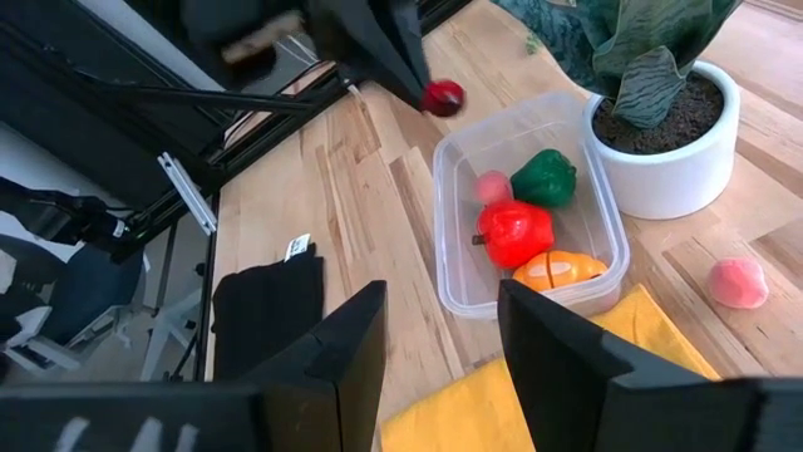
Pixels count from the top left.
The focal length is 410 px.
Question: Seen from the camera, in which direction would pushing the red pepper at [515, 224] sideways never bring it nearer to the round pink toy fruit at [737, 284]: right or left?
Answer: Left.

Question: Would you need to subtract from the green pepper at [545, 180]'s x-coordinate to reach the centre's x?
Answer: Yes.

